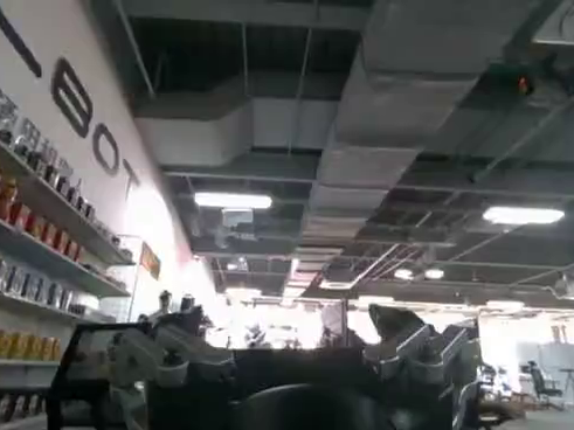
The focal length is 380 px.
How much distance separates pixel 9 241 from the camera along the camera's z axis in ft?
0.626

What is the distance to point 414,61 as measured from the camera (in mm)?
284

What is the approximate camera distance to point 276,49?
0.393 metres

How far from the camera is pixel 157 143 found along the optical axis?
0.460 meters

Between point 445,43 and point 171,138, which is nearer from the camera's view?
point 445,43

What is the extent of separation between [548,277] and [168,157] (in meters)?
0.764

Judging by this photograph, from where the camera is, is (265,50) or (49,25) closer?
(49,25)

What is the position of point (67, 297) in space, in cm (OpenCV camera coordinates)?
(-16.3, 6.1, 27.2)

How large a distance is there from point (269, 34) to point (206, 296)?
0.554 meters

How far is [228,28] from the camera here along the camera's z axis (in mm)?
382

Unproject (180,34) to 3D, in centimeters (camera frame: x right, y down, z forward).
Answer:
(-11.3, -19.1, 39.9)

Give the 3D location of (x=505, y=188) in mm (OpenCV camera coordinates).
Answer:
(271, -33, 486)

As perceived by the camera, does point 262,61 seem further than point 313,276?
No

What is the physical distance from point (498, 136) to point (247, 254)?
472mm

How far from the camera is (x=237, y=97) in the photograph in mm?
423

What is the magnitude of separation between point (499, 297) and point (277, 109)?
0.692 metres

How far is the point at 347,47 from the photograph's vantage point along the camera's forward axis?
377 millimetres

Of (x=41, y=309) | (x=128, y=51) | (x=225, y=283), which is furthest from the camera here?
(x=225, y=283)

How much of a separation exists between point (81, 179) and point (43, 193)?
0.116 metres

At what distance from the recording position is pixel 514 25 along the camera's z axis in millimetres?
245

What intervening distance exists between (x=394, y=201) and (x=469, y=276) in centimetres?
31.0

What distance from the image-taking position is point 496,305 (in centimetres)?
85.4

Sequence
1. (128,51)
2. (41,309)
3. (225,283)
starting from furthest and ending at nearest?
(225,283) → (128,51) → (41,309)
